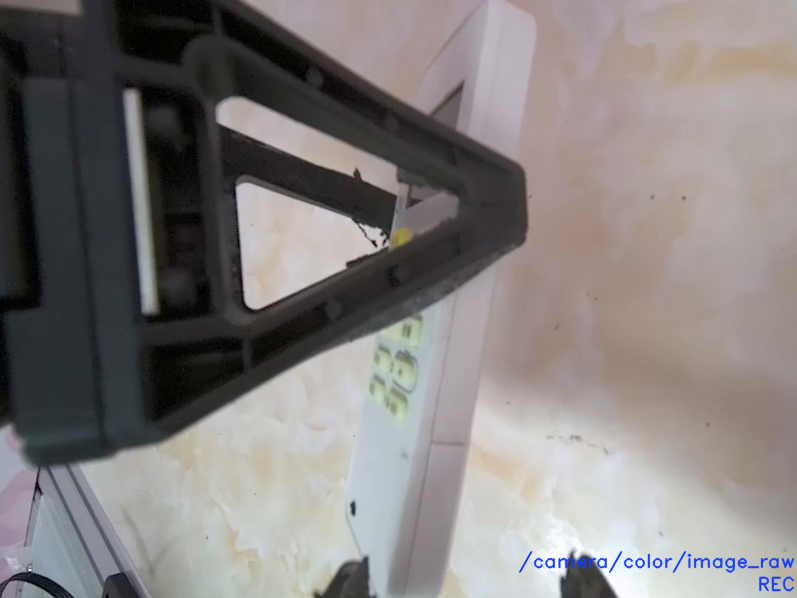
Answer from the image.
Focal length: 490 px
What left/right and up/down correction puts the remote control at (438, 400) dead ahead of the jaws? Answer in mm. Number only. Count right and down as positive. (-3, -25)
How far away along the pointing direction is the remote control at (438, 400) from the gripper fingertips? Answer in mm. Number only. 22
